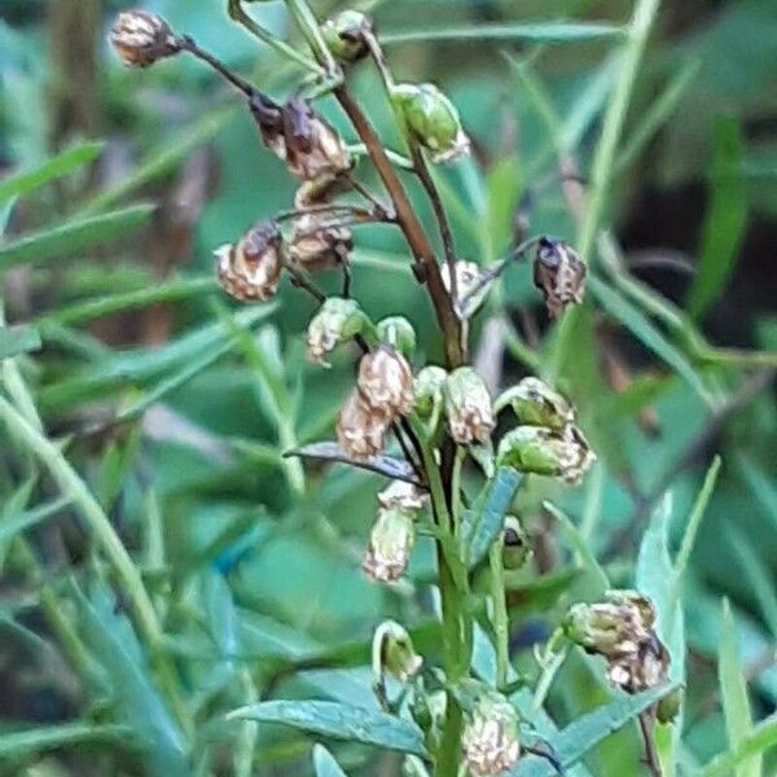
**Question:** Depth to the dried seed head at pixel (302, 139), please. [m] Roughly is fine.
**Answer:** Close to 0.10m.

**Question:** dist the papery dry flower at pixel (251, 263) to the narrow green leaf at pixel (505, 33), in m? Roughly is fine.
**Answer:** That's roughly 0.05m.

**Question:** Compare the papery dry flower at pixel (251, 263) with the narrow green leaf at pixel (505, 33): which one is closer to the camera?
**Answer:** The papery dry flower is nearer the lens.

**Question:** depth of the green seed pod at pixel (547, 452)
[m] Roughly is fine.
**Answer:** Its depth is about 0.11m.

